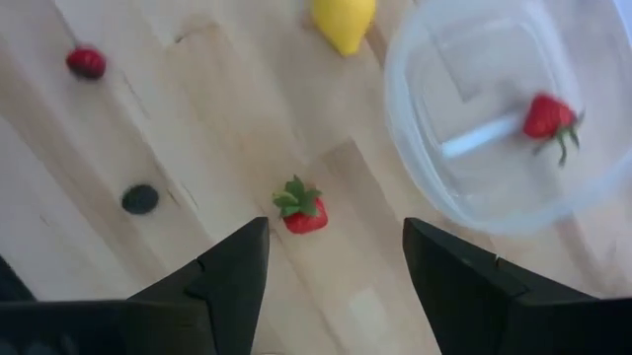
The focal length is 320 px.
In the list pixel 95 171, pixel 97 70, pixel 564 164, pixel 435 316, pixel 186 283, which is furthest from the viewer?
pixel 564 164

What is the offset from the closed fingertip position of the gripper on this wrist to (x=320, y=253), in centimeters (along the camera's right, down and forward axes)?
(-0.5, 4.4, 15.0)

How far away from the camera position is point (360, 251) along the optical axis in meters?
0.262

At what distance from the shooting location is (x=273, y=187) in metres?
0.248

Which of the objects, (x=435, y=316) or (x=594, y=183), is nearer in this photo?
(x=435, y=316)

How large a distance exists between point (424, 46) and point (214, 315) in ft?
0.782

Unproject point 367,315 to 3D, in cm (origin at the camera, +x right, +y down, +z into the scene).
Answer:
(4.6, 11.9, 27.3)

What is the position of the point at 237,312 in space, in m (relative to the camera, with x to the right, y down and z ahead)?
(-0.018, 0.032, 0.074)

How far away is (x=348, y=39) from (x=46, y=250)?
0.273m

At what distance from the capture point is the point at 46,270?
0.246m

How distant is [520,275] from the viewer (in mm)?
65

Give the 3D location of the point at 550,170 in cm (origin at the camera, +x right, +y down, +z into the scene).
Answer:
(19.4, -0.5, 26.0)

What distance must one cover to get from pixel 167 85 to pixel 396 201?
0.194 metres

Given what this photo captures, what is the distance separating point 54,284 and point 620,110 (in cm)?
47.1

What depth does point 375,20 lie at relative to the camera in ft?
0.766

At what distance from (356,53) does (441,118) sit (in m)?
0.082

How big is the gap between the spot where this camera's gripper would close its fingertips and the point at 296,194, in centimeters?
12.7

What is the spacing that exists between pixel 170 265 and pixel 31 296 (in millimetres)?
111

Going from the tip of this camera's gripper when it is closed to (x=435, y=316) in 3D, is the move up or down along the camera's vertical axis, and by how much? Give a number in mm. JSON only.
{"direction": "down", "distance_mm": 19}

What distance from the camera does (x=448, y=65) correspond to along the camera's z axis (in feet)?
0.792

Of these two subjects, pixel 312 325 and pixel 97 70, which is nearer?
pixel 97 70

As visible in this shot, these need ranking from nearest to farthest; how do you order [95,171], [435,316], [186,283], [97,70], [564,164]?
[186,283] < [435,316] < [97,70] < [95,171] < [564,164]

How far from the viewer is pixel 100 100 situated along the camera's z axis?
0.230m

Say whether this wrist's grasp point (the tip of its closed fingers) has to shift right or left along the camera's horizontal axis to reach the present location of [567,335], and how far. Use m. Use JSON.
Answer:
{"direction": "right", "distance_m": 0.026}

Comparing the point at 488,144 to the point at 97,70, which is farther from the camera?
the point at 488,144

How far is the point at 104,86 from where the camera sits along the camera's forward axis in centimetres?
22.9

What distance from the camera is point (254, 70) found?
0.234 meters
